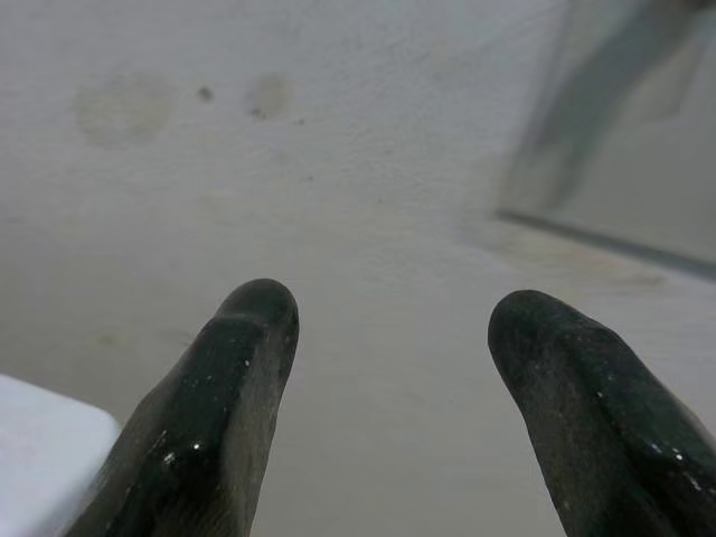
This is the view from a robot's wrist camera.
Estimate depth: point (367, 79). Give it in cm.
26.2 centimeters.

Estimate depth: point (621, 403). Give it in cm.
6.2 centimeters.

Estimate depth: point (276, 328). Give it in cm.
8.5 centimeters.

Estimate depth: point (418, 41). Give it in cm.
24.9 centimeters.

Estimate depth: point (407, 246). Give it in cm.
29.2 centimeters.

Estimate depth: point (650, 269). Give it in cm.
26.5 centimeters.

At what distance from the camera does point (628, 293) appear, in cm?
27.3 centimeters.

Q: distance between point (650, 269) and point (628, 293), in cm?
1.9 centimeters.

